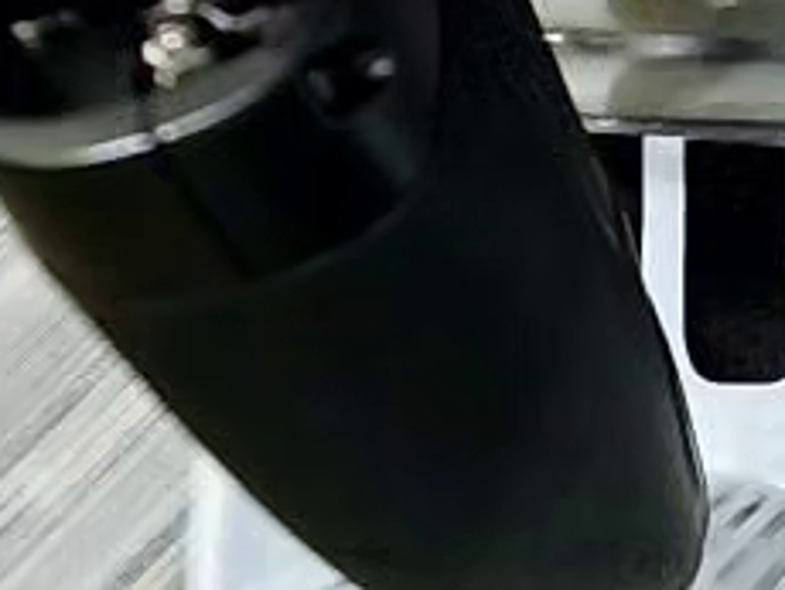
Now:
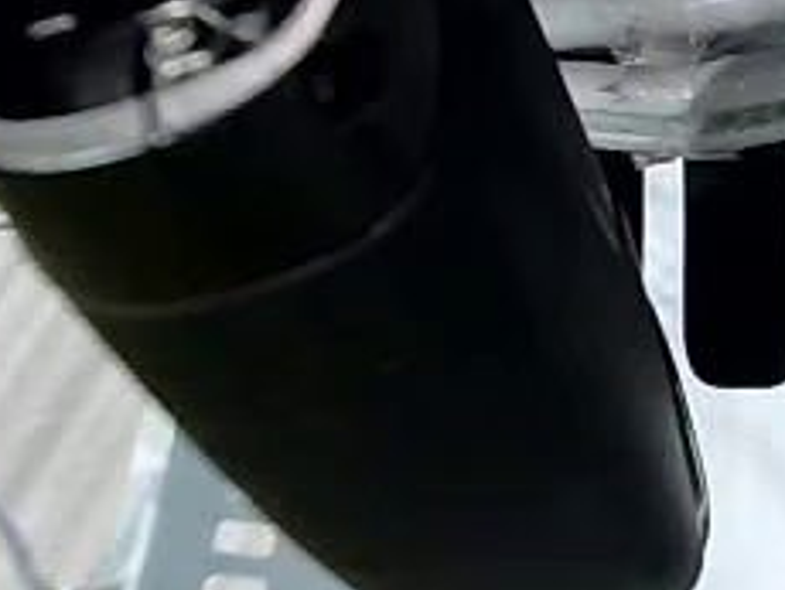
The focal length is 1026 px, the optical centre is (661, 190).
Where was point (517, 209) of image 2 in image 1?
on the gripper
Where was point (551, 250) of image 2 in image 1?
on the gripper
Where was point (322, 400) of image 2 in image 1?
on the gripper
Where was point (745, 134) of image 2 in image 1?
on the gripper
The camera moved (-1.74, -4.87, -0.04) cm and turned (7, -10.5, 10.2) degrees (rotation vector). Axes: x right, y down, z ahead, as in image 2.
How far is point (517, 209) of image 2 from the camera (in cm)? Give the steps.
Same point in image 1: it moves with the camera, so can't triangulate
Depth by eye ≈ 6.1 cm
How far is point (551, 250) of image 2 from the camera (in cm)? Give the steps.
Same point in image 1: it moves with the camera, so can't triangulate
Depth by eye ≈ 6.4 cm
